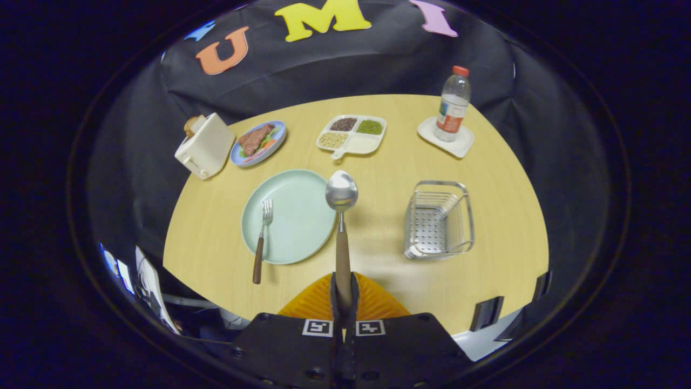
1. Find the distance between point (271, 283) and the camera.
25.4 centimetres
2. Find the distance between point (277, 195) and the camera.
35.1 centimetres
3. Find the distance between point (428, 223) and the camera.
26.8 centimetres
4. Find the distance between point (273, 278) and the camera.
25.9 centimetres
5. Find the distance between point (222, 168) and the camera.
45.5 centimetres
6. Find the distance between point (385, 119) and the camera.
45.4 centimetres
